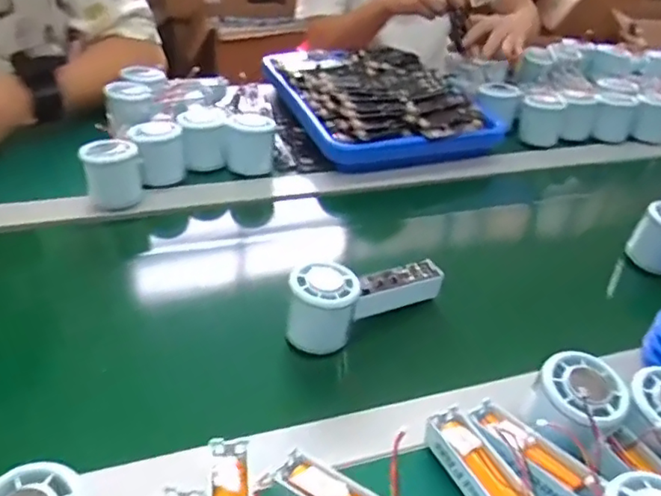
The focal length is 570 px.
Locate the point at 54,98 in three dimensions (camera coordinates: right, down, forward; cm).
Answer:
(-34.3, -18.6, 71.5)

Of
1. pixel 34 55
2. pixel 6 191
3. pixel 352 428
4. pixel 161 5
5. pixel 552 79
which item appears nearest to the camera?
pixel 352 428

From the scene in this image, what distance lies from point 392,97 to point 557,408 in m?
0.509

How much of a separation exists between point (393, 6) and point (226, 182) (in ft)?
1.466

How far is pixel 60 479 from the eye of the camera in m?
0.310

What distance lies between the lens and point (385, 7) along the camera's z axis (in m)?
0.956

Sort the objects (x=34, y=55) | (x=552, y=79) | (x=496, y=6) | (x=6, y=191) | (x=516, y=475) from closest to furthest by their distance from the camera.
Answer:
(x=516, y=475), (x=34, y=55), (x=6, y=191), (x=552, y=79), (x=496, y=6)

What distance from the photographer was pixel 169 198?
2.196 ft

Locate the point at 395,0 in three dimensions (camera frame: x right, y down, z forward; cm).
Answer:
(10.4, -39.4, 91.3)

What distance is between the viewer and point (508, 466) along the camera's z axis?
0.369 meters

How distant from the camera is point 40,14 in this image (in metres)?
0.803

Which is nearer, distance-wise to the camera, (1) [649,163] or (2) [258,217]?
(2) [258,217]

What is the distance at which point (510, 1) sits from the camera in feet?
3.670

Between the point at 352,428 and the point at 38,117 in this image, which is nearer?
the point at 352,428

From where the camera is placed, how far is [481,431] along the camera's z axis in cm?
39.0

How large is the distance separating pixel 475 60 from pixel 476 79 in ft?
0.125

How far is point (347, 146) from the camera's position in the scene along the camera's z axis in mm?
698

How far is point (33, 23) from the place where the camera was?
0.811 metres

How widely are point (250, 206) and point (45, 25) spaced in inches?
15.73

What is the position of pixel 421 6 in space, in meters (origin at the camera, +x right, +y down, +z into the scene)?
(0.142, -0.378, 0.898)

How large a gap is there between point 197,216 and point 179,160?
101 millimetres

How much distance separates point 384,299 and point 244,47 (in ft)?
6.739

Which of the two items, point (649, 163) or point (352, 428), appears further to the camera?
point (649, 163)
